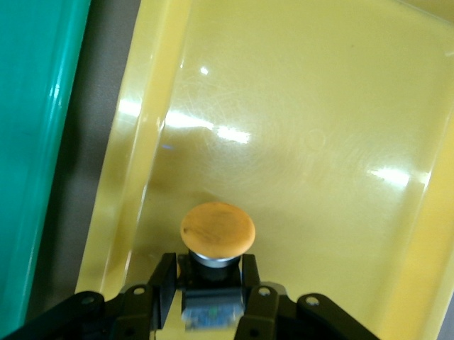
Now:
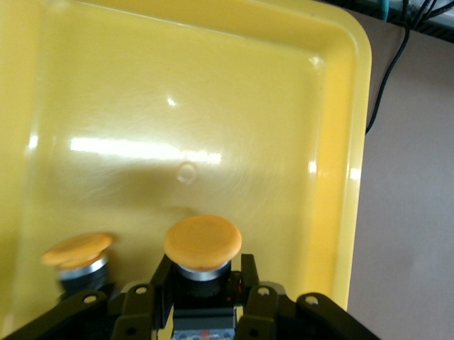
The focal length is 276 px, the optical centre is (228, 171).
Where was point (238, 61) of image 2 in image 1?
[388, 27]
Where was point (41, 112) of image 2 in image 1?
[190, 50]
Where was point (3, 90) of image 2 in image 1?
[172, 20]
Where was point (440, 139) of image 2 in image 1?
out of view
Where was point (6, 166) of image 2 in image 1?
[158, 101]
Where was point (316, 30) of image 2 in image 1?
out of view
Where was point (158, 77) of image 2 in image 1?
[308, 32]
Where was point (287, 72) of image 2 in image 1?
[434, 47]
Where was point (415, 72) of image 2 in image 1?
out of view
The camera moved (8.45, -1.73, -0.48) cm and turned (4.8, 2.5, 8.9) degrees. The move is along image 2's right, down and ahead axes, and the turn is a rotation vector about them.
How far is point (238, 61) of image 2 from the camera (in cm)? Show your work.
In image 1: (388, 27)
Lens distortion: small
With the camera's turn undone = (388, 27) rotated by (-4.8, -2.5, -8.9) degrees = (345, 38)
Disparity in x = 345 − 238 = 107 px
Pixels from centre = 345 − 228 = 117 px
Depth = (focal length × move right − pixels from centre × move ahead) ÷ disparity = (276 × 8.45 − 117 × (-0.48)) ÷ 107 = (2332.2 − (-56.16)) ÷ 107 = 2388.36 ÷ 107 = 22.3 cm
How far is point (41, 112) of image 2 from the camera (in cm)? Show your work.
In image 1: (190, 50)
Lens distortion: small
With the camera's turn undone = (190, 50) rotated by (-4.8, -2.5, -8.9) degrees = (163, 84)
Disparity in x = 163 − 41 = 122 px
Pixels from centre = 163 − 228 = -65 px
Depth = (focal length × move right − pixels from centre × move ahead) ÷ disparity = (276 × 8.45 − (-65) × (-0.48)) ÷ 122 = (2332.2 − 31.2) ÷ 122 = 2301 ÷ 122 = 18.9 cm
